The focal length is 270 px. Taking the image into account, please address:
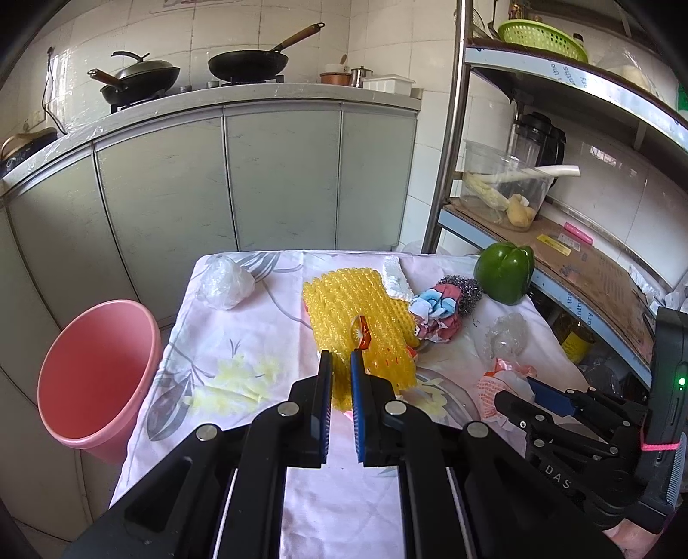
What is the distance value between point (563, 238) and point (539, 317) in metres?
0.38

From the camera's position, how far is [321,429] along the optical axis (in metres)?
0.07

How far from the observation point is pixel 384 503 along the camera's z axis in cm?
15.3

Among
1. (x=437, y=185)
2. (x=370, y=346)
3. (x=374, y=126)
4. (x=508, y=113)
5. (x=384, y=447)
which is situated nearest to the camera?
(x=384, y=447)

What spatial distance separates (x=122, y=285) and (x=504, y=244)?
99.3 centimetres

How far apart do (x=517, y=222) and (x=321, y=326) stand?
0.55 meters

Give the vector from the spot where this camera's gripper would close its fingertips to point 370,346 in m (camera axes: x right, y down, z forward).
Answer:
(0.015, -0.007, 0.003)

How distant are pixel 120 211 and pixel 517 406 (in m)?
0.90

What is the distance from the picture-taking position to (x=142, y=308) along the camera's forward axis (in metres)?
0.27

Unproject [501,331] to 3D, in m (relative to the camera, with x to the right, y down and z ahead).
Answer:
(0.174, 0.043, 0.252)

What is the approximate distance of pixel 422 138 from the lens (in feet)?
3.08

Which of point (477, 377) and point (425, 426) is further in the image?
point (477, 377)

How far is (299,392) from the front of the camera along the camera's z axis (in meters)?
0.09

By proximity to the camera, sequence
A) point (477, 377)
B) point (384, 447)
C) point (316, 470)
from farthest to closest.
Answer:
1. point (477, 377)
2. point (316, 470)
3. point (384, 447)

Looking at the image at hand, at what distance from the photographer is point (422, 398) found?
231 millimetres

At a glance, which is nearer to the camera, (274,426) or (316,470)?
(274,426)

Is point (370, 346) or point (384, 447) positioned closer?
point (384, 447)

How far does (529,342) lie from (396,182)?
3.115 ft

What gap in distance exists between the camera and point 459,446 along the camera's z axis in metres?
0.06

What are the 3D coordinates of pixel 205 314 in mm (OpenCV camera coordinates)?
(-165, 27, 290)

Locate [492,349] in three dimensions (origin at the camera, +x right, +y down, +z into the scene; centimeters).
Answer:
(16.4, 6.3, 25.1)

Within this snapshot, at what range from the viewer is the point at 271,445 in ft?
0.20

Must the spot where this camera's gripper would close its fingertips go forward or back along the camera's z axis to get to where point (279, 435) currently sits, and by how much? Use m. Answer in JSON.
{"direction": "back", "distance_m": 0.064}

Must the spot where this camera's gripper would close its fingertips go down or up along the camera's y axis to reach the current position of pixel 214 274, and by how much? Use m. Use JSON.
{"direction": "up", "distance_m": 0.055}

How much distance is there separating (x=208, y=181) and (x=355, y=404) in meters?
0.78

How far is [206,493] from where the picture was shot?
0.148 ft

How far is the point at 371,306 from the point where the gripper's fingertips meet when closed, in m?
0.04
